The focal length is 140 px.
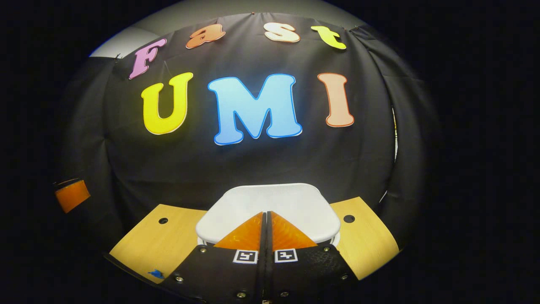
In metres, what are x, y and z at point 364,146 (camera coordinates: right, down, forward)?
(0.492, -0.052, 0.553)

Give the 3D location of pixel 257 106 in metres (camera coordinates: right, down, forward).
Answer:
(-0.036, -0.205, 0.465)

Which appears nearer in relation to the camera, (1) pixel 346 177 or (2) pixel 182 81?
(2) pixel 182 81

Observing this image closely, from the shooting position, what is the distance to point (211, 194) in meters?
0.535

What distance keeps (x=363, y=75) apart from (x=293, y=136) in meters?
0.565

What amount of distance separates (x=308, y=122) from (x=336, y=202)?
0.502 meters

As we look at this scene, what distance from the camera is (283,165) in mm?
538

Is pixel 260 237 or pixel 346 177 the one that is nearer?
pixel 260 237

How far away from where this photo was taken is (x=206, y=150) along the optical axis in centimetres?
48.7

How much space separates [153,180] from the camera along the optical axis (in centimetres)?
48.8

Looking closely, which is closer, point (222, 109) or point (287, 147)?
point (222, 109)

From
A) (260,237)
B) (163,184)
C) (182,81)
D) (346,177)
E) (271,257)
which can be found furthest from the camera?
(346,177)

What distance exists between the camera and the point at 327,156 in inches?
21.98

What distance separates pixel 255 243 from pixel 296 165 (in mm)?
486

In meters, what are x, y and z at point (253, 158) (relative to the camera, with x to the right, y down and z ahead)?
(-0.052, 0.012, 0.516)

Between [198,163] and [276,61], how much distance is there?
57.7 centimetres

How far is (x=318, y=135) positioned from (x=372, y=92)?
0.443 m

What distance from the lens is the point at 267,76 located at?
443 millimetres

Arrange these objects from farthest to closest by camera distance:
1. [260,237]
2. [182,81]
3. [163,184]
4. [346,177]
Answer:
[346,177], [163,184], [182,81], [260,237]

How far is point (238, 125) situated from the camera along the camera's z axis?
0.474 meters

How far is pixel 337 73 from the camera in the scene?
0.458 meters

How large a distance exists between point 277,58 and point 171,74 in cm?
48.1

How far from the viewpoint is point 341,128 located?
0.534m
